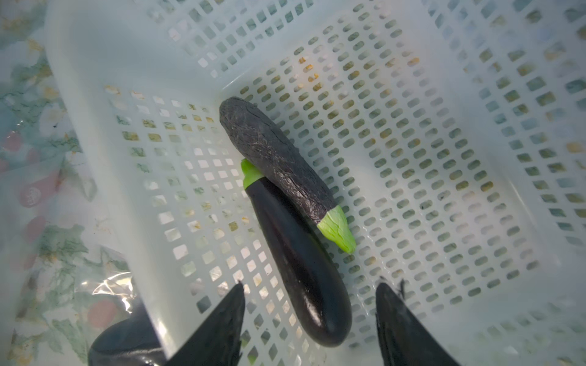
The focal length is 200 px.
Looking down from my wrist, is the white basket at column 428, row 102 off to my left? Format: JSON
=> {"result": false}
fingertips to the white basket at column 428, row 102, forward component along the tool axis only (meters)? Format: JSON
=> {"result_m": 0.127}
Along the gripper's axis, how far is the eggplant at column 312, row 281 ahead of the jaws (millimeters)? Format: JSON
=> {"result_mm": 45}
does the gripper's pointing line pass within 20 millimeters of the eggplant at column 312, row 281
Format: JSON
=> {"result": false}
